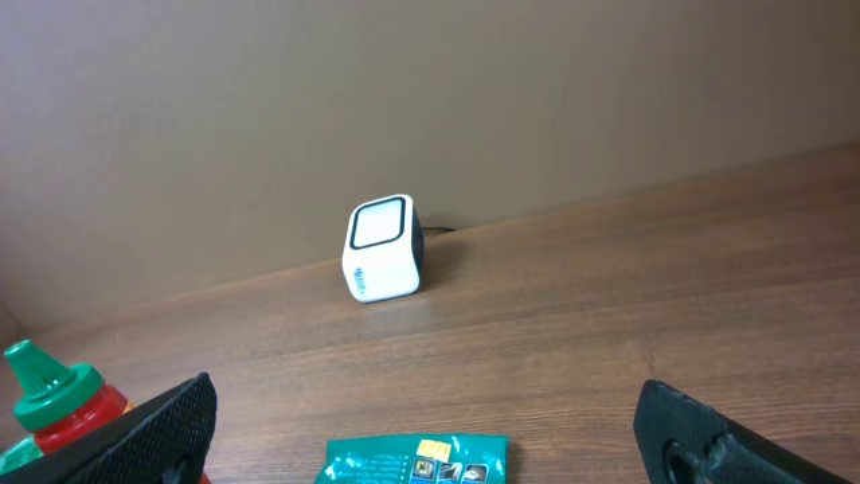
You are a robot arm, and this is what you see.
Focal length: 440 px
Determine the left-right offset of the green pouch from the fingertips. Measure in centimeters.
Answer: left by 0.6 centimeters
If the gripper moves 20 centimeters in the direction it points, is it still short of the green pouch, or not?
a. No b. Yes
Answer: a.
